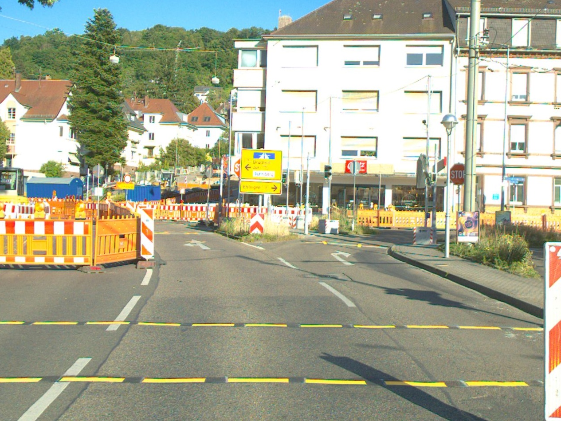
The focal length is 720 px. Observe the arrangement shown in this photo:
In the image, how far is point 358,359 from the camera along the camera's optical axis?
23.2 ft

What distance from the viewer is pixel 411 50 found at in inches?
1900

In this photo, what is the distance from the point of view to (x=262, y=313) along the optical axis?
31.8ft

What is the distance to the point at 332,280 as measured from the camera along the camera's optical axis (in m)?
14.3

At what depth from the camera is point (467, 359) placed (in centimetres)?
717

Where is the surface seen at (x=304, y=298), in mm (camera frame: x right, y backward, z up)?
(383, -11249, -1317)

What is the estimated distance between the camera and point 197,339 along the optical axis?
7912mm

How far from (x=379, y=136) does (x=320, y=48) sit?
714 centimetres

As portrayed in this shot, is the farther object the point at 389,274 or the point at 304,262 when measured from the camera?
the point at 304,262

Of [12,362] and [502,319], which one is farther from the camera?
[502,319]

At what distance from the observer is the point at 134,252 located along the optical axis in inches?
654

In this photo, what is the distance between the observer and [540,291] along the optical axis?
12294 mm

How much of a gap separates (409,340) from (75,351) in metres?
3.59

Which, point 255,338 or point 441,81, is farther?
point 441,81

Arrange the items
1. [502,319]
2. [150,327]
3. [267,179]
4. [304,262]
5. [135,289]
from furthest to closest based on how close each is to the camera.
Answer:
[267,179], [304,262], [135,289], [502,319], [150,327]

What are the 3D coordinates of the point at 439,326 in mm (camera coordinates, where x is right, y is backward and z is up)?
(1989, -8947, -1382)

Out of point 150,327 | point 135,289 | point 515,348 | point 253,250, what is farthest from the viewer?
point 253,250

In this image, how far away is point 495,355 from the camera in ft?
23.7

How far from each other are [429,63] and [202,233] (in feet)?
93.0

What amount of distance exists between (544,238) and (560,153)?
20.6 metres

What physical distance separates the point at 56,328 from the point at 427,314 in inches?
192

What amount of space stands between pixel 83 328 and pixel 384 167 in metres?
39.8

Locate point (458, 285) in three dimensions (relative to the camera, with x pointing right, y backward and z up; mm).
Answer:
(3380, -13620, -1360)
